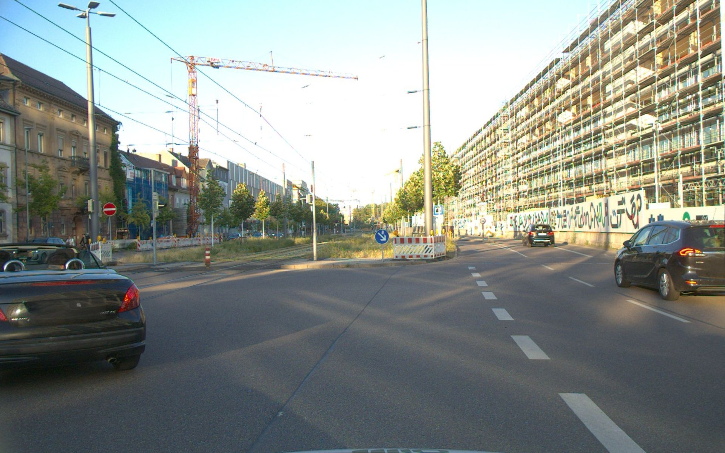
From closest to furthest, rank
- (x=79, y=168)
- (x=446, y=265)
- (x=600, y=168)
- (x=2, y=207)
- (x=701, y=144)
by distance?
(x=446, y=265) < (x=701, y=144) < (x=2, y=207) < (x=600, y=168) < (x=79, y=168)

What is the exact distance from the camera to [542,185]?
80.0 m

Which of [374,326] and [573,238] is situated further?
[573,238]

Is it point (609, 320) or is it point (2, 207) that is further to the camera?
point (2, 207)

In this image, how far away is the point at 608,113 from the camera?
6137cm

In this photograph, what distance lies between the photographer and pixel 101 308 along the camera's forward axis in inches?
236

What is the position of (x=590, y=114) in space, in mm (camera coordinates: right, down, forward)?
(23381, -10835, 64125)

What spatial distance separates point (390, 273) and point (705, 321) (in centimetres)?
1177

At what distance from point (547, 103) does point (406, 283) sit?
6730cm

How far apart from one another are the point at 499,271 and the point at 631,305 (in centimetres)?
873

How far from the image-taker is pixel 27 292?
18.5 ft

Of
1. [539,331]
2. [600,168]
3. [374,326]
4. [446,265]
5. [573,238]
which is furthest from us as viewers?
[600,168]

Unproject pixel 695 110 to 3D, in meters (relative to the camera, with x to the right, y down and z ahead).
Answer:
(23.52, -7.66, 43.79)

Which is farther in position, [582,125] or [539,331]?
[582,125]

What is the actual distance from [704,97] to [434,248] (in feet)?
99.8

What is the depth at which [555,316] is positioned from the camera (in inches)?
412

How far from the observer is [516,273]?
19.6m

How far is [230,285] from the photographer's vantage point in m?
16.9

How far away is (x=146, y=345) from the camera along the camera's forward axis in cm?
605

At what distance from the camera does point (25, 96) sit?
5597cm

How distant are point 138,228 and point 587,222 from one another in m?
57.1

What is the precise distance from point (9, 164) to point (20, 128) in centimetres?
372

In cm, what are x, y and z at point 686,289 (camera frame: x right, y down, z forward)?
(631, 126, 1210)
